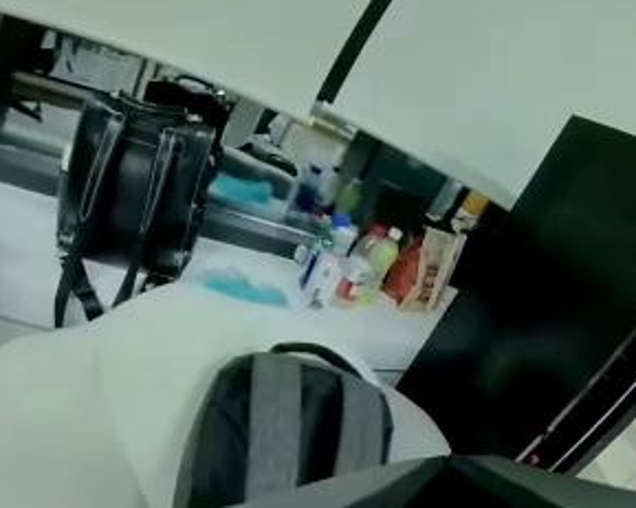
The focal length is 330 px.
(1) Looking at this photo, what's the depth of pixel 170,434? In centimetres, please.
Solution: 40.9 centimeters
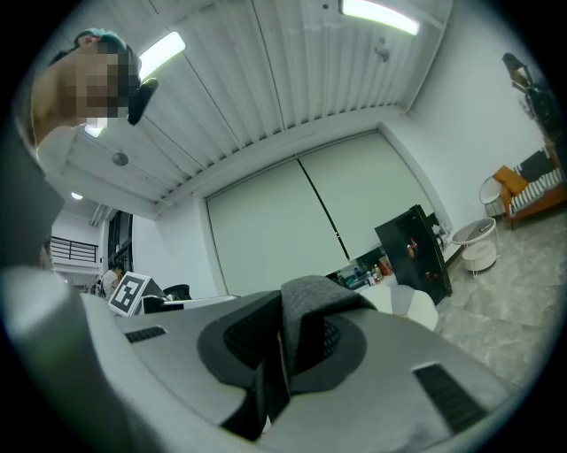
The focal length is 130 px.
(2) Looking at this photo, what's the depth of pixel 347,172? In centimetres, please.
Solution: 182.9 centimeters
